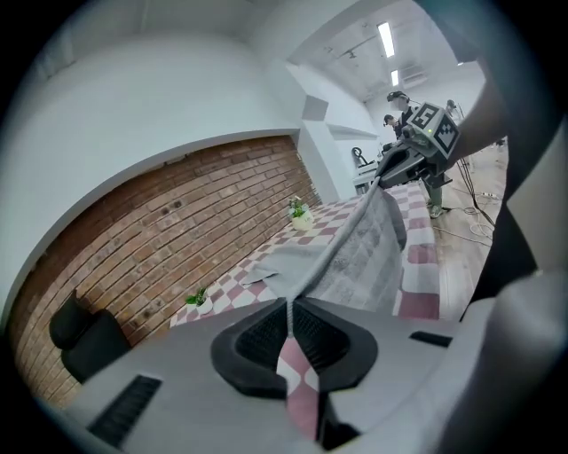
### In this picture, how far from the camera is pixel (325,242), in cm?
49.2

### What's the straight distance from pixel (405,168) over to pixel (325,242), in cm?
35.4

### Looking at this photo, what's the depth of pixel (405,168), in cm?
18.5

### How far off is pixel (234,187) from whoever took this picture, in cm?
76.9

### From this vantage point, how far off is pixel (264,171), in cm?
91.6

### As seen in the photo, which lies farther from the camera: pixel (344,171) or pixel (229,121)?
pixel (344,171)

